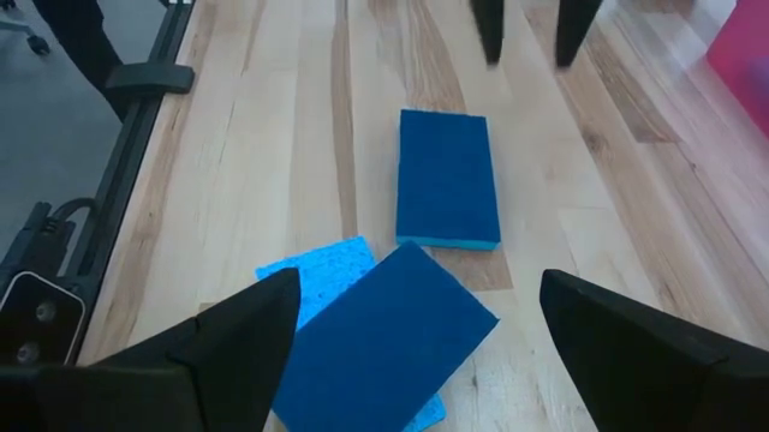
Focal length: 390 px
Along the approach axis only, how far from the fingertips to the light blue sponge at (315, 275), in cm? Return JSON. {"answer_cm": 9.8}
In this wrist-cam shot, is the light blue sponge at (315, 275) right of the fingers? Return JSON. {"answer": false}
